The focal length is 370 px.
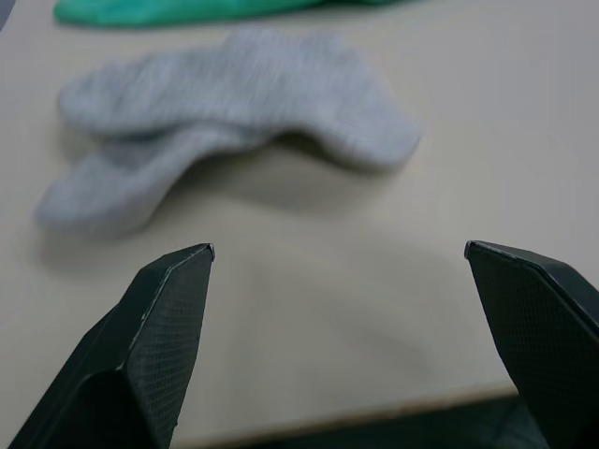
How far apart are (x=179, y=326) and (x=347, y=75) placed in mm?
161

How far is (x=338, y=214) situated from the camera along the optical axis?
0.15 meters

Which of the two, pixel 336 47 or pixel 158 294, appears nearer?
pixel 158 294

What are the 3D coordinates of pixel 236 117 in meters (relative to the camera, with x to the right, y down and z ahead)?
(-0.027, -0.047, 0.162)

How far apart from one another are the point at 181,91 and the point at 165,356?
15.2 cm

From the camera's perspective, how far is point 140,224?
15.2cm

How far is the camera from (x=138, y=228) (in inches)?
6.03

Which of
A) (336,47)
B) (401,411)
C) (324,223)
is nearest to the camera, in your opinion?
(401,411)

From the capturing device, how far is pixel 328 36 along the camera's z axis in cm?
21.8

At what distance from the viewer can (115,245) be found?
15.1 centimetres

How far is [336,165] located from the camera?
16.5 centimetres

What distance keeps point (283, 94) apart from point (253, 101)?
15mm

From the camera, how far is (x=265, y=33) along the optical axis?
21.9 centimetres

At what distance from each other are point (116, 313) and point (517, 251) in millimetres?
85

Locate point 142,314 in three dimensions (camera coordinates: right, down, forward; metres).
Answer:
(-0.026, 0.015, 0.062)

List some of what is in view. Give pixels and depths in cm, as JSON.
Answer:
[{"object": "socks", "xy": [233, 122], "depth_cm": 15.9}]

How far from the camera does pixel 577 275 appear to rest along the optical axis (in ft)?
0.22

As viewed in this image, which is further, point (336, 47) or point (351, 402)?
point (336, 47)
